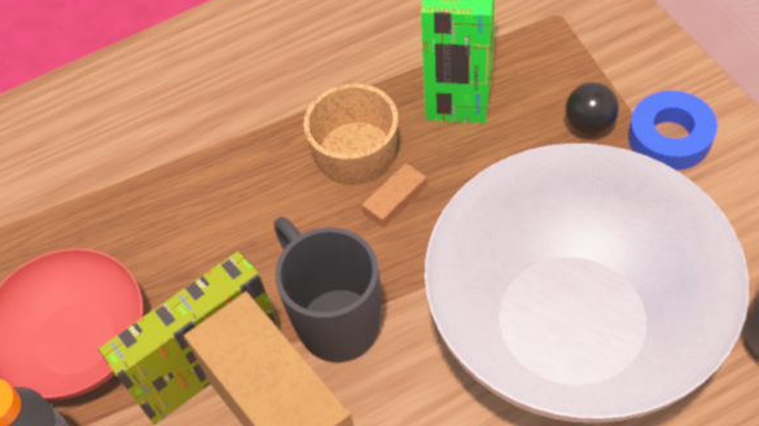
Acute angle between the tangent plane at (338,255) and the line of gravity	2 degrees
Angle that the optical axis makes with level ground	56 degrees
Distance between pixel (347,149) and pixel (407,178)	0.064 metres
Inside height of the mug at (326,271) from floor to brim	0.078 metres
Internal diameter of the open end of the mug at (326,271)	0.064 metres
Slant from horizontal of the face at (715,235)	70 degrees
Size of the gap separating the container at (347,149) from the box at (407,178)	0.011 metres
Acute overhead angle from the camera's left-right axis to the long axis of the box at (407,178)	48 degrees
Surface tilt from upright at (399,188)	90 degrees
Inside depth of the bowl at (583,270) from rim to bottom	0.072 metres
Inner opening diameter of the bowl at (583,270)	0.212 metres
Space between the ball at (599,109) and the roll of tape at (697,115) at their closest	0.011 metres
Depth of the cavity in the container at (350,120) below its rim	0.040 metres
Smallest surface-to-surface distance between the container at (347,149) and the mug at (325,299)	0.073 metres
